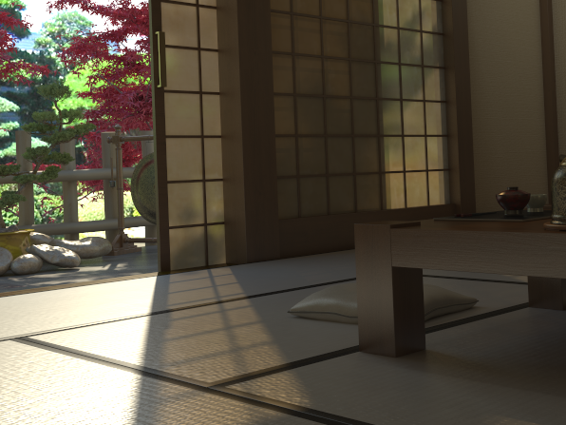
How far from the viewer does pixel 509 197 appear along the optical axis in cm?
242

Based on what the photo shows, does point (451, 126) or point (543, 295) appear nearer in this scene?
point (543, 295)

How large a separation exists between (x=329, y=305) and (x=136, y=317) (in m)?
0.73

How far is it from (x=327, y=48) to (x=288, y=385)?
3615 mm

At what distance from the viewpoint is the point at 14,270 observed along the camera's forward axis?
5586 millimetres

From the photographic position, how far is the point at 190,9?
15.5 ft

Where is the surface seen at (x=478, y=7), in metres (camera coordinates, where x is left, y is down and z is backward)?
(-1.51, -1.59, -6.41)

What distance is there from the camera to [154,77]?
4.55 meters

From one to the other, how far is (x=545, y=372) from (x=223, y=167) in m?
3.06

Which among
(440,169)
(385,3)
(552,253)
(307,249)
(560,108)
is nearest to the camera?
(552,253)

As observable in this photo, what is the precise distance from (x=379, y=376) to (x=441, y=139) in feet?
14.0

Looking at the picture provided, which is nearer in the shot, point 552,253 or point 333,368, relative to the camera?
point 552,253

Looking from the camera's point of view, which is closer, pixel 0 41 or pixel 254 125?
pixel 254 125

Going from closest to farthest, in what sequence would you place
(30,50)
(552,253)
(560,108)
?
(552,253) → (560,108) → (30,50)

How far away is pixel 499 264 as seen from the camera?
1.99m

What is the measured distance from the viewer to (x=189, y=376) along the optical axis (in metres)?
2.14

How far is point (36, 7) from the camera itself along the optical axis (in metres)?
10.5

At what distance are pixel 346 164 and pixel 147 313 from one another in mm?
2550

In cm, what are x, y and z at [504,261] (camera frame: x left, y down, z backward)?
(-52, 12, -198)

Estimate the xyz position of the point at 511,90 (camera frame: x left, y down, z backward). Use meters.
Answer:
(-1.85, -0.98, -6.72)

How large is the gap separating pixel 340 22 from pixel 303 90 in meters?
0.58

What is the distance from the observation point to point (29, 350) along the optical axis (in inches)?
101

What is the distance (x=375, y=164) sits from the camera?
18.5 feet
